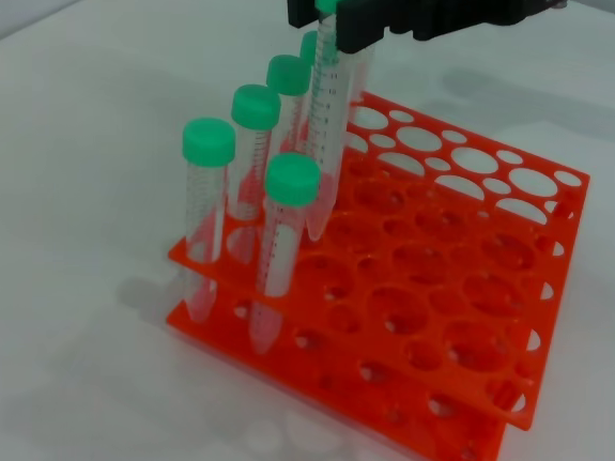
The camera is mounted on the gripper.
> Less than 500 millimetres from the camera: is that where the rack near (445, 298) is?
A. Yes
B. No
A.
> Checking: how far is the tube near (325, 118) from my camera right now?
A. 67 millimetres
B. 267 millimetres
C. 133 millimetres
B.
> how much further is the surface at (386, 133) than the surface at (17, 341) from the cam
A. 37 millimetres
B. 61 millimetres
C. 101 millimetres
C.
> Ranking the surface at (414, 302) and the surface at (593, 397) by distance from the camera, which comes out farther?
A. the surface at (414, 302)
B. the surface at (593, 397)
B.
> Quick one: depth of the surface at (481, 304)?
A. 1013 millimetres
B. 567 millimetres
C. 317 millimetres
C.
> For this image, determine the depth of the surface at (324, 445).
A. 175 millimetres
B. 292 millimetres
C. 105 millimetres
B.
